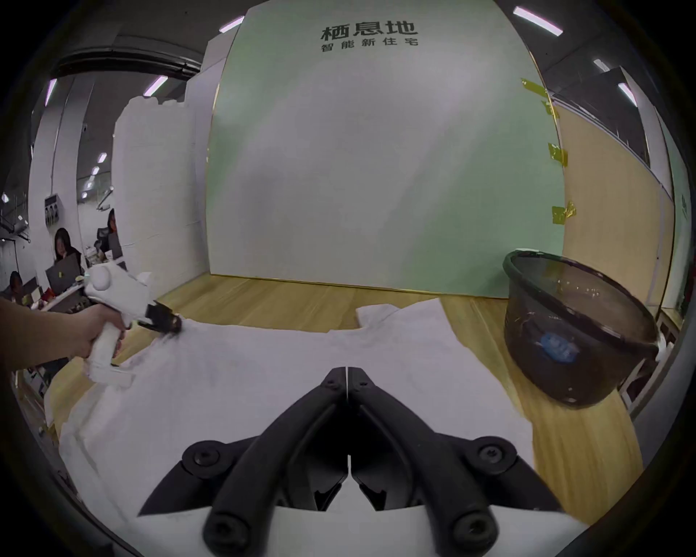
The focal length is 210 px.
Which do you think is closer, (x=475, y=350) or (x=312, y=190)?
(x=475, y=350)

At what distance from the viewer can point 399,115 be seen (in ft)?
1.32

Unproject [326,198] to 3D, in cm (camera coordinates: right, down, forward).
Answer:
(-5.5, -20.5, 50.0)

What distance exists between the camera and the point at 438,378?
259mm

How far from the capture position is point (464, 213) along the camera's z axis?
43.4 cm

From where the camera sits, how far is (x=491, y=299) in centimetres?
46.5

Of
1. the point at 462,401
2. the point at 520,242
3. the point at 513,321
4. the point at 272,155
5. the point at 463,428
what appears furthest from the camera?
the point at 272,155

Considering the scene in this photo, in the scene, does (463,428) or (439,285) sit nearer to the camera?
(463,428)

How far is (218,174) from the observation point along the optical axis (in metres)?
0.54

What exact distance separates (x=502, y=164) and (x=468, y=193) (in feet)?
0.45

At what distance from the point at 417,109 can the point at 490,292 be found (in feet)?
1.68

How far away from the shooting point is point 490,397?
0.690ft

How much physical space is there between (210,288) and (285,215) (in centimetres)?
33.0

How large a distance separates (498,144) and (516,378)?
530mm

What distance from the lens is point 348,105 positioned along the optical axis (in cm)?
41.7

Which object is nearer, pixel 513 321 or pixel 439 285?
pixel 513 321

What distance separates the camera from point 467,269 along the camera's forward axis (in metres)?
0.47

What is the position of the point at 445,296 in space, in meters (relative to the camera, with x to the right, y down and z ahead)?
(0.251, 0.044, 0.495)

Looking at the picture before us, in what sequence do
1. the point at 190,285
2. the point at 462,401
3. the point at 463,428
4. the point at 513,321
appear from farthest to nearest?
1. the point at 190,285
2. the point at 513,321
3. the point at 462,401
4. the point at 463,428

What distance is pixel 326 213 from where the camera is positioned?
0.51 meters

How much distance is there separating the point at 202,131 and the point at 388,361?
0.93 m

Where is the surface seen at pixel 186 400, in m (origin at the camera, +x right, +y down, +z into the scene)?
(-0.227, 0.171, 0.197)

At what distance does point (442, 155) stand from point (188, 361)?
67.9 centimetres
